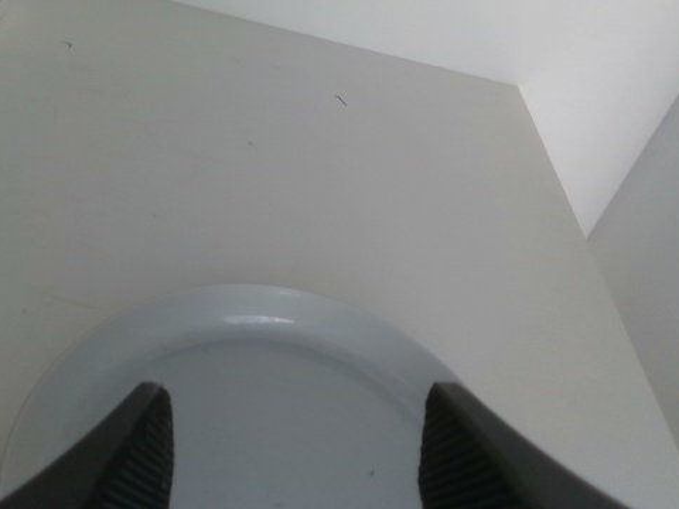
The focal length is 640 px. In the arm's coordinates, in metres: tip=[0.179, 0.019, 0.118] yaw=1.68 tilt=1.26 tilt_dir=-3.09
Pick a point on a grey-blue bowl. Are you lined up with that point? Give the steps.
Grey-blue bowl: at (269, 332)
Where the gripper would land if it went straight down: below the image
Error right in the image: about 0.014 m
Error up in the image: about 0.133 m
Image right, in the arm's axes = (cos(yaw), sin(yaw)) = (cos(1.68), sin(1.68)) = (-0.109, 0.994)
Image up, in the arm's axes = (-sin(yaw), cos(yaw)) = (-0.994, -0.109)
Move = error right * image right + error up * image up = 0.014 * (-0.109, 0.994) + 0.133 * (-0.994, -0.109) = (-0.134, -0.001) m
New position = tip + move = (0.179, 0.019) + (-0.134, -0.001) = (0.045, 0.018) m
Distance to move = sqrt((-0.134)^2 + (-0.001)^2) = 0.134 m
Lined up (within 0.02 m)? 0.134 >= 0.02, so no
